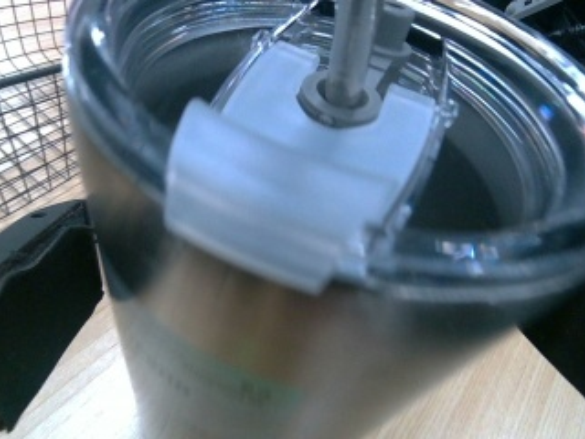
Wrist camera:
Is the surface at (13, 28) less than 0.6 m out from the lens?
Yep.

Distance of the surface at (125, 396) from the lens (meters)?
0.175 m.

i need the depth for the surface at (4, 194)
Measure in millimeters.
232 mm.

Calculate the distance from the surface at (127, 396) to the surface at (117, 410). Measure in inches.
0.3 in.

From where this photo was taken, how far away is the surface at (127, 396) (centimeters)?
17.5 cm.

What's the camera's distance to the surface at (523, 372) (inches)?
8.9 in.

